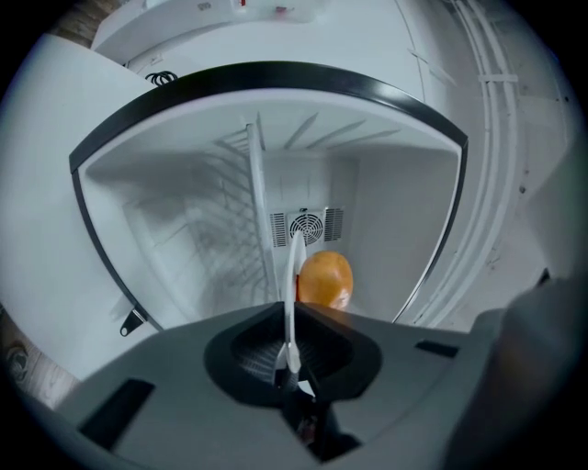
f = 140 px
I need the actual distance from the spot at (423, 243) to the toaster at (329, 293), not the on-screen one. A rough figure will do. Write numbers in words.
no toaster in view
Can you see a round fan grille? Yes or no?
yes
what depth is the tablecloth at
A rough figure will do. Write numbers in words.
not found
